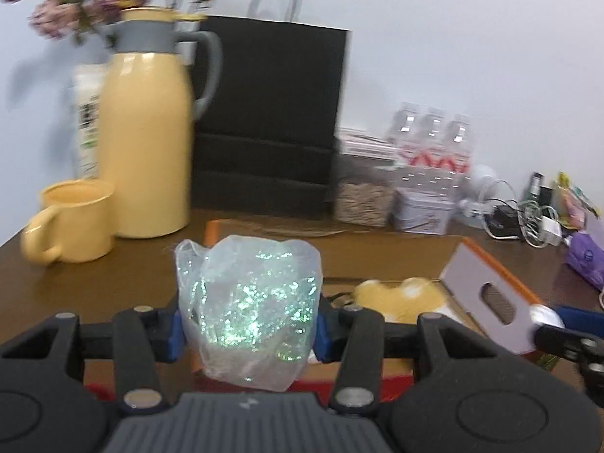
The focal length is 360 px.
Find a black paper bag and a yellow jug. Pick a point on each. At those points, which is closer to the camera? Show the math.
Black paper bag: pixel (271, 109), depth ≈ 57.4 cm
Yellow jug: pixel (149, 143), depth ≈ 44.9 cm
Comparison: 44.9 < 57.4
Answer: yellow jug
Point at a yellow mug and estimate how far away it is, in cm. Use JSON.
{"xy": [73, 226], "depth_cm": 38.9}
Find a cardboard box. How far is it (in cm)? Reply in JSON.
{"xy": [491, 292], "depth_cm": 34.2}
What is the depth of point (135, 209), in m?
0.47
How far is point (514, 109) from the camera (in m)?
0.65
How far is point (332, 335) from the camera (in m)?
0.10
